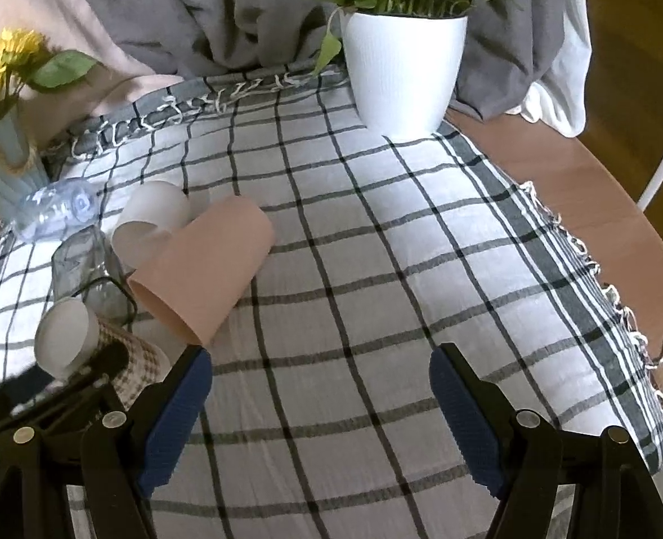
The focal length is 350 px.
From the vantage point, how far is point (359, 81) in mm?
346

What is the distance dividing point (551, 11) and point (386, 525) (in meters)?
0.54

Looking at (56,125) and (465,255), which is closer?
(465,255)

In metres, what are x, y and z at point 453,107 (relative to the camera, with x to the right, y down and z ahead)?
(0.174, -0.225, 0.427)

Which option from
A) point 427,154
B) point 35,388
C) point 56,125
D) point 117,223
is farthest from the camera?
point 56,125

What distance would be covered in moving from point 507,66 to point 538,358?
14.11 inches

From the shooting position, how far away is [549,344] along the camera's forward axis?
0.751 ft

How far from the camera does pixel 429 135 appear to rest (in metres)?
0.38

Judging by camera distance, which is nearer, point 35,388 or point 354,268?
point 35,388

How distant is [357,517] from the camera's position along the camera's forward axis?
6.94 inches

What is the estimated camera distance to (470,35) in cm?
36.5

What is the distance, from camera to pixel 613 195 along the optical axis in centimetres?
32.4

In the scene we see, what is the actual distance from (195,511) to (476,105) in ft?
1.74

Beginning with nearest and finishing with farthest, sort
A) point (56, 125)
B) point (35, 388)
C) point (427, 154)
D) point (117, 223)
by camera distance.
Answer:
point (35, 388), point (117, 223), point (427, 154), point (56, 125)

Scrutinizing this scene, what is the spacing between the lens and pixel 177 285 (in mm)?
206

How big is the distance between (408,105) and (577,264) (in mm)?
241

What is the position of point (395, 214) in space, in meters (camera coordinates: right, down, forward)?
(0.060, -0.050, 0.314)

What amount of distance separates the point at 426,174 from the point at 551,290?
17.3cm

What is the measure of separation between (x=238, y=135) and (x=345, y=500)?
0.41 meters

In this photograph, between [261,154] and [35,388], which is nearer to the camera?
[35,388]

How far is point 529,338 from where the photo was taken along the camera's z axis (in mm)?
234

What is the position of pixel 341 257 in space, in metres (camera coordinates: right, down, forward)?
(0.009, -0.010, 0.291)

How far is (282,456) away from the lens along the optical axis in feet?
0.66
